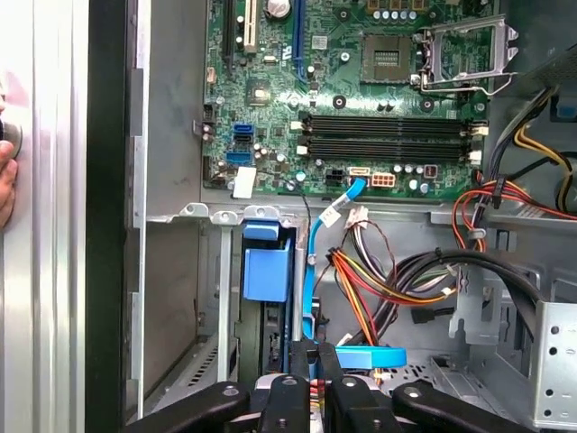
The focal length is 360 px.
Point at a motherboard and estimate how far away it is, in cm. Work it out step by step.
Position in the image: (321, 99)
Endpoints: (205, 100), (488, 100)
Size in pixels = 488 − 205 = 283 px
True size ≈ 24.3 cm
Distance = focal length × true size / size in pixels = 360 × 24.3 / 283 = 30.9 cm
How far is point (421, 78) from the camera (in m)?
0.298
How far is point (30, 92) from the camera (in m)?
0.347
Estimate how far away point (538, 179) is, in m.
0.307
